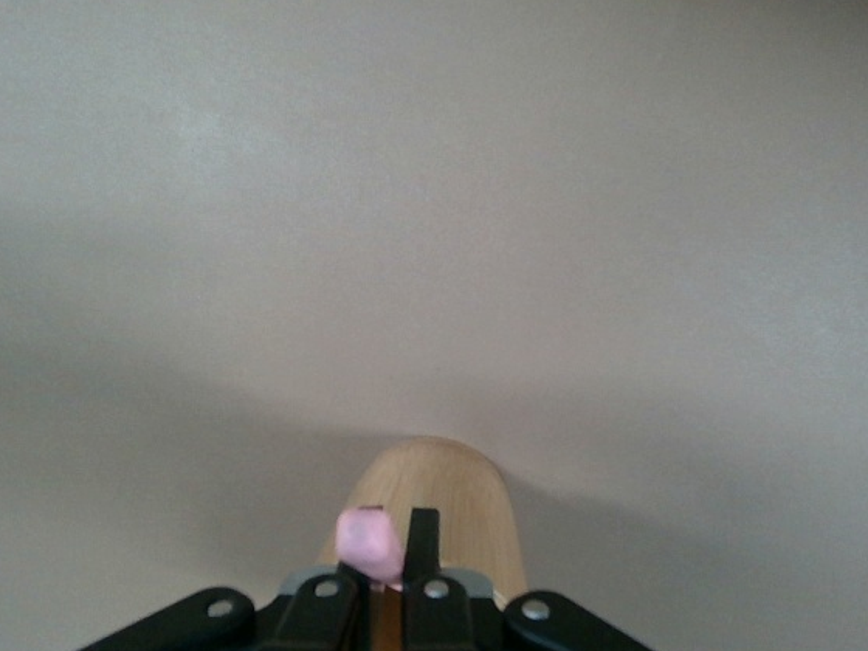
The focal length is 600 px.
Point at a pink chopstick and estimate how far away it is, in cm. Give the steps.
Pixel: (368, 540)
Edge pixels: (335, 547), (402, 547)
Span in the image = 402 − 335 = 67 px
Actual span ≈ 1.5 cm
Depth = focal length × actual span ÷ span in the image = 600 × 1.5 ÷ 67 = 13.4 cm
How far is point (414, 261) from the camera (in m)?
0.287
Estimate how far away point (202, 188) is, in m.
0.287
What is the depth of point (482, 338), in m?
0.290
